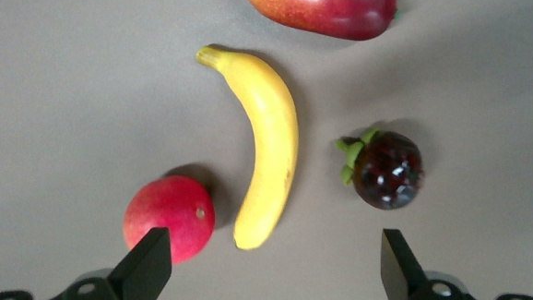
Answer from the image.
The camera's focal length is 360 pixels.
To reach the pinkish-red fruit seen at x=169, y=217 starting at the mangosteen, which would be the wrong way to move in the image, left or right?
Right.
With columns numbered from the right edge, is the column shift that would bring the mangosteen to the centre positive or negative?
Positive.
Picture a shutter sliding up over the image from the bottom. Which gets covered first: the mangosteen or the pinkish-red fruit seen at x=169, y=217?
The pinkish-red fruit.
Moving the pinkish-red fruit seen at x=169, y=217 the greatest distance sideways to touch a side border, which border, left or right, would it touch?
Right.
